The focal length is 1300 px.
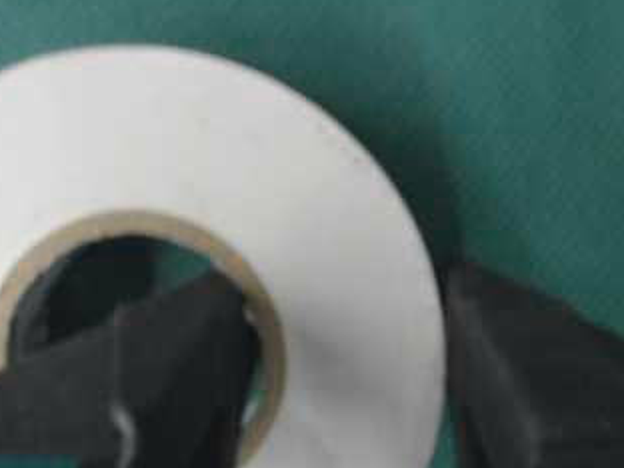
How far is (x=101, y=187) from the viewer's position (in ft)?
0.451

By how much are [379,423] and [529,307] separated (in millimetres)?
23

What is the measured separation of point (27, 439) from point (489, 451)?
43 mm

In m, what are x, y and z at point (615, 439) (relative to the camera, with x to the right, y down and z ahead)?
(0.022, 0.015, 0.092)

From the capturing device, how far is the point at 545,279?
177 mm

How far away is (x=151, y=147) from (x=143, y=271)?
3.6 centimetres

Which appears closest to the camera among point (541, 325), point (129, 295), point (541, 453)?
point (541, 453)

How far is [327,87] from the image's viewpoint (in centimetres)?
17.7

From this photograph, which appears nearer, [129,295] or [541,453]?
[541,453]

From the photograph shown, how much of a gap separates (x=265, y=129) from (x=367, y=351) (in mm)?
26

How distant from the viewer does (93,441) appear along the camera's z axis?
9.2cm

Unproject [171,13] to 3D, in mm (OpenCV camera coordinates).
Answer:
(-19, -30, 178)

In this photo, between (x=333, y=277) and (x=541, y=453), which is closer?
(x=541, y=453)

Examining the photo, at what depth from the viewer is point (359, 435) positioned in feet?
0.461

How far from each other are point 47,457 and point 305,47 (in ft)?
0.329

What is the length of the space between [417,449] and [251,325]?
0.024m

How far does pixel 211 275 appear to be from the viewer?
143 millimetres

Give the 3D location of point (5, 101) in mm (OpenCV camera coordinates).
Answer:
(-32, -14, 137)

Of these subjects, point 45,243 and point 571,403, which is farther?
point 45,243

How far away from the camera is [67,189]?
0.138 metres

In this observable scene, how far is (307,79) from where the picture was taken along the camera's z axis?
0.582 feet

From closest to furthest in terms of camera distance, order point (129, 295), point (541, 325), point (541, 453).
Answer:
point (541, 453) < point (541, 325) < point (129, 295)

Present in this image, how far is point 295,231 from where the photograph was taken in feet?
0.452
